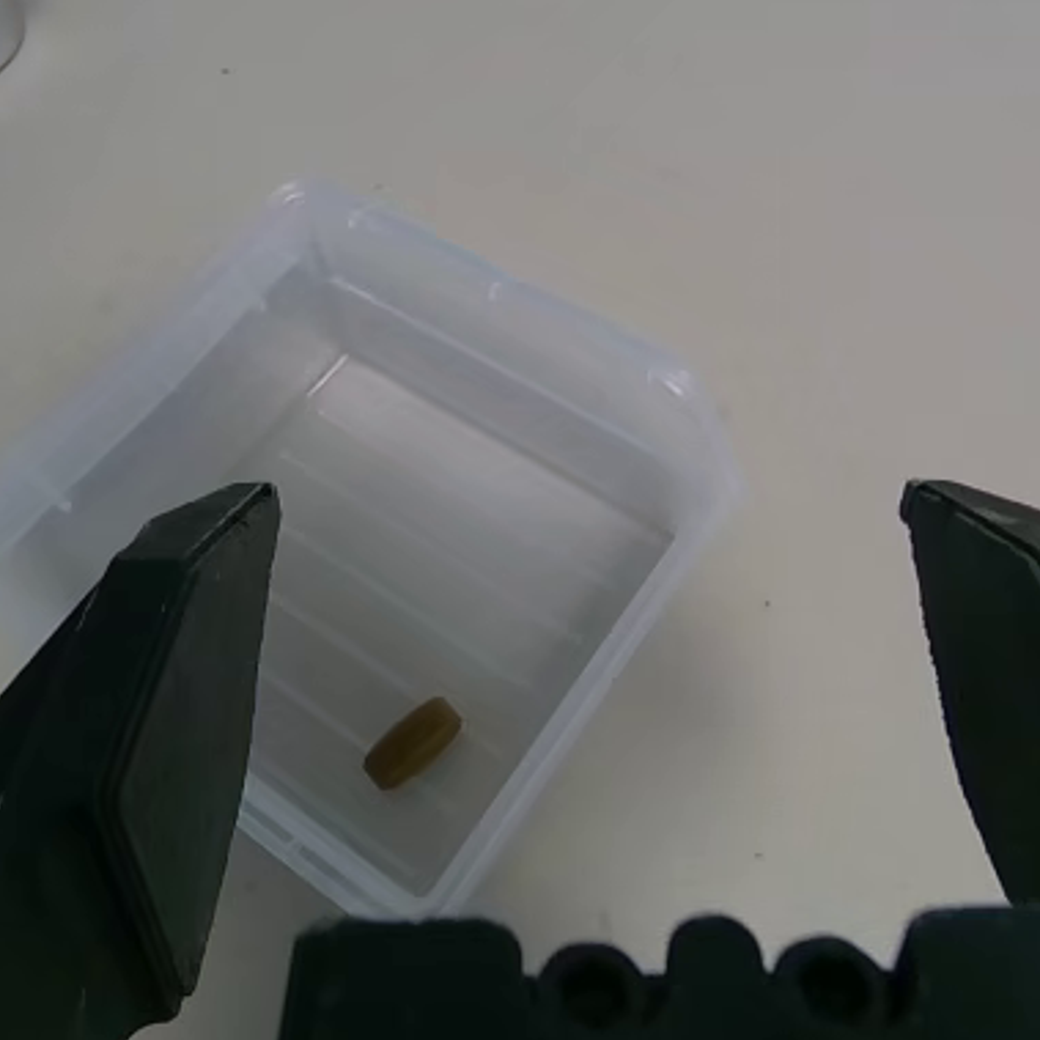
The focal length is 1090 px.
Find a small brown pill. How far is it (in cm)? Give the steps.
Location: (410, 742)
Opposite edges: (375, 784), (452, 706)
Apparent size = sqrt((452 - 375)^2 + (784 - 706)^2) = 110 px
Real size ≈ 2.0 cm
Distance from the camera = focal length * real size / apparent size = 1090 * 2.0 / 110 = 19.8 cm
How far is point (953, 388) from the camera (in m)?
0.246
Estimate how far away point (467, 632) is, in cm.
22.6
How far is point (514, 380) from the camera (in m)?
0.247
